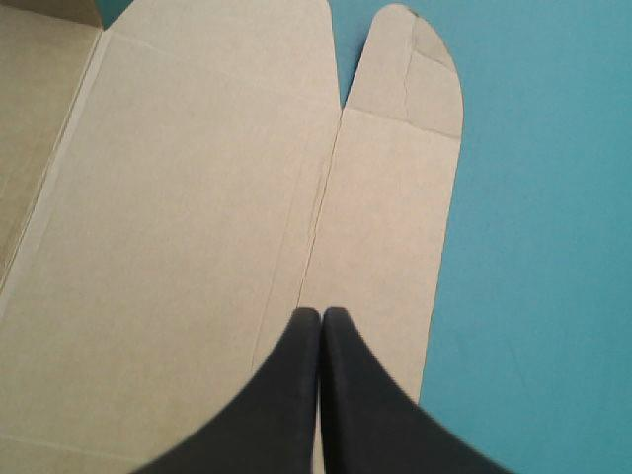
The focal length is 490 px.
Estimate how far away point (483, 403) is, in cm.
35.4
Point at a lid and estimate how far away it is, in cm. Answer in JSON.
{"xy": [198, 197], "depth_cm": 34.9}
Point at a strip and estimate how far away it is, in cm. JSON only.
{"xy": [395, 197], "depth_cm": 37.7}
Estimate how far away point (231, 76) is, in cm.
37.4
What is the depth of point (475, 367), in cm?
35.9
